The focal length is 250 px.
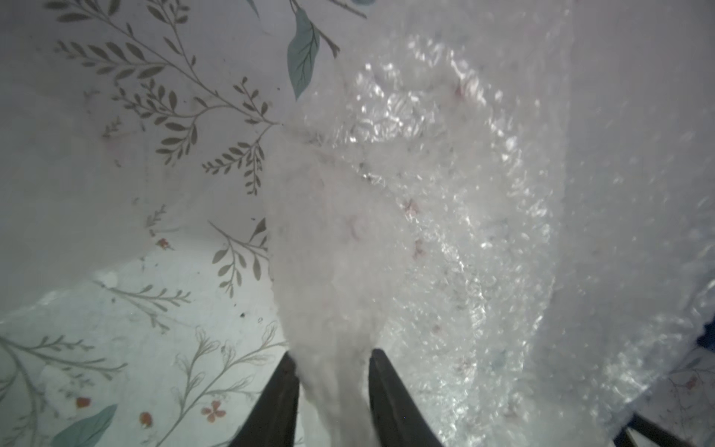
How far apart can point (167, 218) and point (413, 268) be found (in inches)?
5.28

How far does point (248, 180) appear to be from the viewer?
13.1 centimetres

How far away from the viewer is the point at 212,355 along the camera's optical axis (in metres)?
0.14

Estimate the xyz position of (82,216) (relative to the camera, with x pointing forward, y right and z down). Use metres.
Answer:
(0.116, -0.121, -0.002)

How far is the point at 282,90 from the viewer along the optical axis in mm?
129

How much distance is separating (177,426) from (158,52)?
0.590 feet

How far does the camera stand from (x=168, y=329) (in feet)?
0.42

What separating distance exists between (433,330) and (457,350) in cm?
2.3

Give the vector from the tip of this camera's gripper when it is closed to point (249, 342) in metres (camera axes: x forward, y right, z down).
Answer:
(0.044, -0.052, 0.013)

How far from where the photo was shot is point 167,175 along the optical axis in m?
0.12

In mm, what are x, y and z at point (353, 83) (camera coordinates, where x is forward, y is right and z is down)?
(134, 6, -69)

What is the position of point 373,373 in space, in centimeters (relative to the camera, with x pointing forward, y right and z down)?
(8.8, 1.1, 5.1)

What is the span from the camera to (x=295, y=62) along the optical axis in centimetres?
12.9

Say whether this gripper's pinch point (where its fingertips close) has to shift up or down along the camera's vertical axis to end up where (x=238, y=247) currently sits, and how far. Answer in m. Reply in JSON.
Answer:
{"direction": "up", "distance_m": 0.037}

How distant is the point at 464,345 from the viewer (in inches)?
6.27

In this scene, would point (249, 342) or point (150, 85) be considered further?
point (249, 342)

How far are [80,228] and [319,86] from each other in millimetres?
131

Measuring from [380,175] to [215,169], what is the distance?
87mm

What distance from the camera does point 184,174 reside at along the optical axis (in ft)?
0.41

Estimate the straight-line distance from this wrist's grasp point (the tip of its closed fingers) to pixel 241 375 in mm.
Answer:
79

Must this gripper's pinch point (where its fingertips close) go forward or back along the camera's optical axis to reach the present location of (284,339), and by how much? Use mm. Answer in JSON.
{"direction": "forward", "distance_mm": 48}

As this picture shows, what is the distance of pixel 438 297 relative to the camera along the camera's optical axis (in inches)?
5.98

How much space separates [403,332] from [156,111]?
0.17 m
